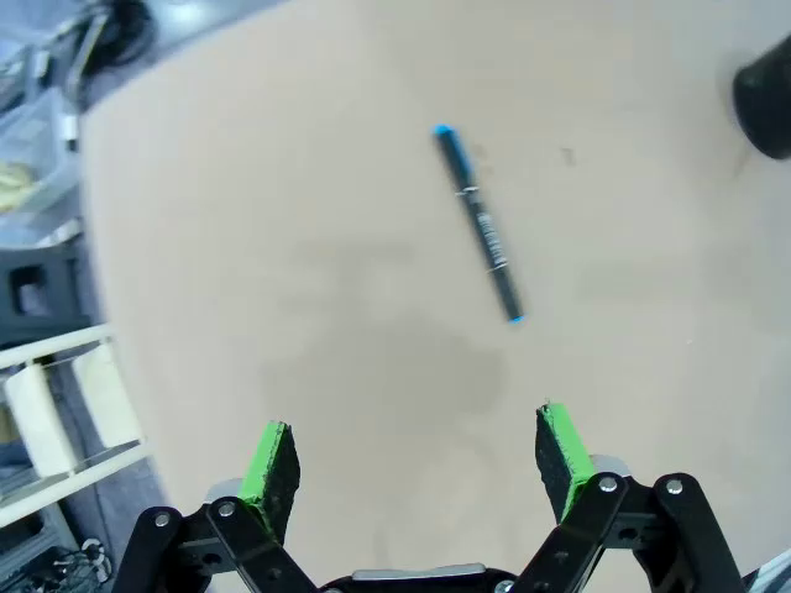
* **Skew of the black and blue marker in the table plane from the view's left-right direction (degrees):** 69°
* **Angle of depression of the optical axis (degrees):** 82°
